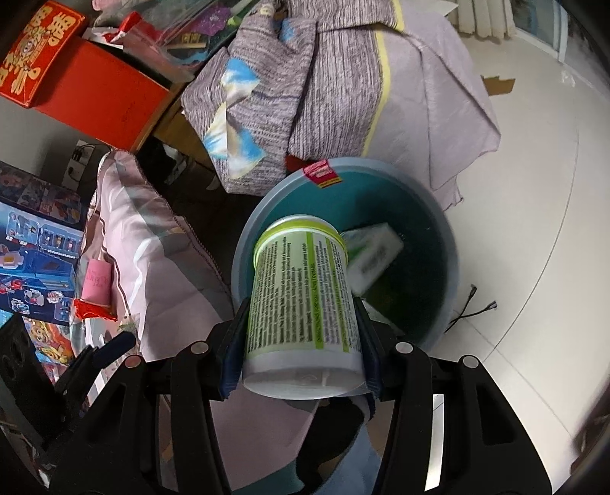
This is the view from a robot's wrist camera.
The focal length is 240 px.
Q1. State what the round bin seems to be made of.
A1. Plastic

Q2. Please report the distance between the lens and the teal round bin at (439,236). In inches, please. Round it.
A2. 7

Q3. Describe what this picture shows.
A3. A black gripper holds a white and green labelled container over a round teal bin, with fabric, red boxes and a pale tiled floor around it.

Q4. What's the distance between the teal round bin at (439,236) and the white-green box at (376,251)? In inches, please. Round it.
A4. 3

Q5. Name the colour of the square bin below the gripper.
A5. The bin is round, and it's teal.

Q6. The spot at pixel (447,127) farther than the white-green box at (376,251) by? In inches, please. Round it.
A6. 2

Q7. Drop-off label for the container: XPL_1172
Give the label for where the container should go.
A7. The container should go to XPL_1172.

